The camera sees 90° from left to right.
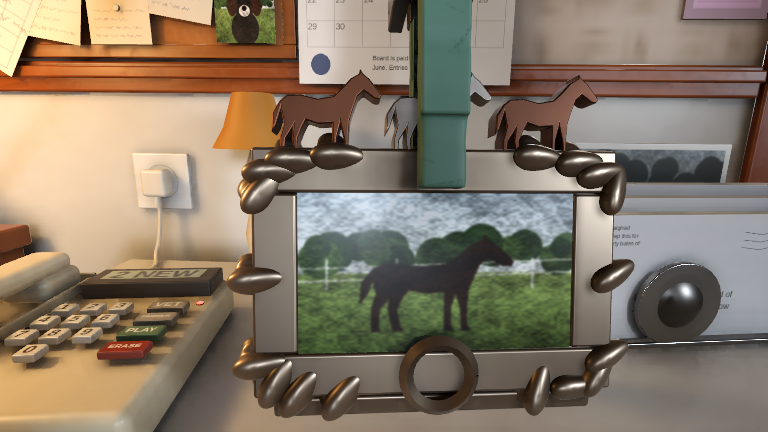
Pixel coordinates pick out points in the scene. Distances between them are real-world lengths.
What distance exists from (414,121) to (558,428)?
222mm

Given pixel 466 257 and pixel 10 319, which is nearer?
pixel 466 257

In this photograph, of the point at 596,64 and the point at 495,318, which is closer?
the point at 495,318

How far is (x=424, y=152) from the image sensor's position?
0.195m

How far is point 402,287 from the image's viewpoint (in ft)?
0.692

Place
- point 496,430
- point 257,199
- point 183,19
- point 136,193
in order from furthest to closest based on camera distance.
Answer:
point 136,193 → point 183,19 → point 496,430 → point 257,199

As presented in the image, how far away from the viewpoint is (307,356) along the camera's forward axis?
20.8cm

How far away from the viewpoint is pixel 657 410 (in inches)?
10.80

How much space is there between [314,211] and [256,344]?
0.077 m

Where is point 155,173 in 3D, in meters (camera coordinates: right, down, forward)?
(-0.325, -0.060, 0.548)

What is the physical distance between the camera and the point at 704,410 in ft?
0.902

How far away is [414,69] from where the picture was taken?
0.221 metres

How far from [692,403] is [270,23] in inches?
23.24

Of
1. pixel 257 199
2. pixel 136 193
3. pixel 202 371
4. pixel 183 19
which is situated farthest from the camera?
pixel 136 193

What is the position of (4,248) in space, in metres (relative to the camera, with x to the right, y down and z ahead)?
(-0.541, 0.046, 0.550)

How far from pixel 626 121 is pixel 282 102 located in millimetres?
519

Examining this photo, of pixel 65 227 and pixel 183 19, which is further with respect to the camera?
pixel 65 227

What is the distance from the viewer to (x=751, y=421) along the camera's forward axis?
265 mm

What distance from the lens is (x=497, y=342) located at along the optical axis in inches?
8.50

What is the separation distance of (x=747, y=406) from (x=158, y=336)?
0.431 metres

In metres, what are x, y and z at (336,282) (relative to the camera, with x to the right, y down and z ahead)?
(-0.026, 0.036, 0.208)

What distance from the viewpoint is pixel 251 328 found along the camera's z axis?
1.249 feet

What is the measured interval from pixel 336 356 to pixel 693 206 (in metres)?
0.355
